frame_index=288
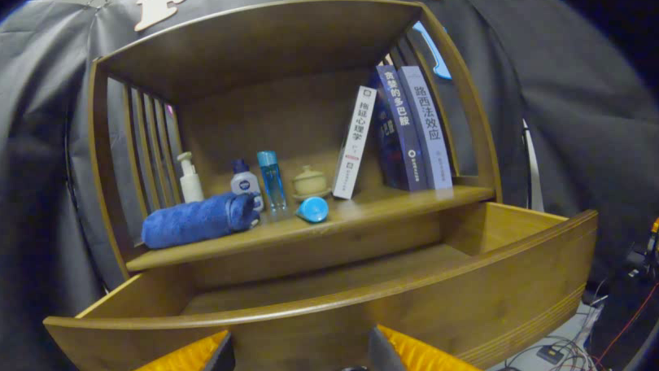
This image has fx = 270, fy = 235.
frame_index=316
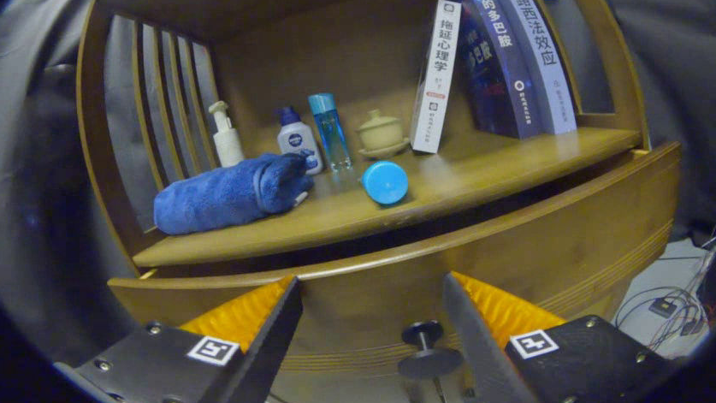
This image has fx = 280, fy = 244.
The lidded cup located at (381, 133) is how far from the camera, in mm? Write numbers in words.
four hundred nine millimetres
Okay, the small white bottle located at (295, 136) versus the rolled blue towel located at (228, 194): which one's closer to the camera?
the rolled blue towel
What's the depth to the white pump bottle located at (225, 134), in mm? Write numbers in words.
four hundred nineteen millimetres
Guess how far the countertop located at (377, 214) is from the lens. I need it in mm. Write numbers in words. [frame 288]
three hundred eleven millimetres
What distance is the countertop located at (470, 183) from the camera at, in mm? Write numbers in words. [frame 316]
one hundred ninety-five millimetres
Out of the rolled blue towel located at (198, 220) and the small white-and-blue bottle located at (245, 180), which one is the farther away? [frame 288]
the small white-and-blue bottle
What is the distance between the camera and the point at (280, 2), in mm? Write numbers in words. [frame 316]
three hundred sixty-five millimetres
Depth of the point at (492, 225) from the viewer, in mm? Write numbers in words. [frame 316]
one hundred forty-seven millimetres
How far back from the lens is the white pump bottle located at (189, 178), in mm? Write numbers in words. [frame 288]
five hundred sixteen millimetres
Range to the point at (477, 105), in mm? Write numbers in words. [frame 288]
three hundred twenty-four millimetres
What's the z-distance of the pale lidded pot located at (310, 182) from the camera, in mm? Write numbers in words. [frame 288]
five hundred forty-eight millimetres
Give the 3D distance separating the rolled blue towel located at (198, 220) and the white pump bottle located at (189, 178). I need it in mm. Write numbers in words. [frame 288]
two hundred thirty-four millimetres
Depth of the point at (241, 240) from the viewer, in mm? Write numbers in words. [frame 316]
two hundred sixteen millimetres
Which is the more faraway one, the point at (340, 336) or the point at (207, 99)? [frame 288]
the point at (207, 99)
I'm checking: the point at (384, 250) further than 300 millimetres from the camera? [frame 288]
yes
